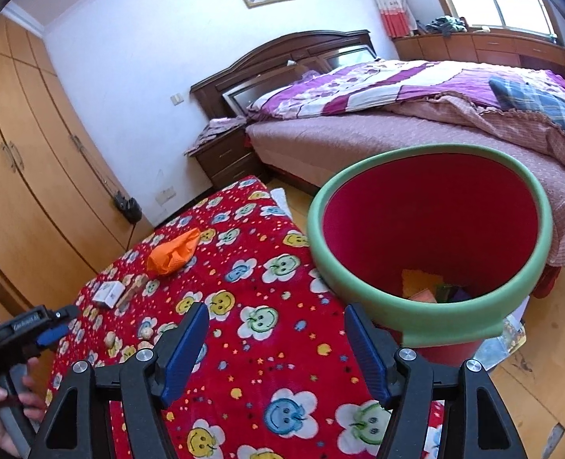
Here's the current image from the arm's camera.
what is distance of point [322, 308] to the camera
17.5 cm
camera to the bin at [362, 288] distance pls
15.5 cm
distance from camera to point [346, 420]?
10.3 cm
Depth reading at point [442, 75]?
89.8 cm
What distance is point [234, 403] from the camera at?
13.9 cm
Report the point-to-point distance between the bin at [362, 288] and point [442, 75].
141.4 cm
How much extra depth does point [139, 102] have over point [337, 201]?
124.0 cm
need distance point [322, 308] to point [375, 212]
18.8 cm
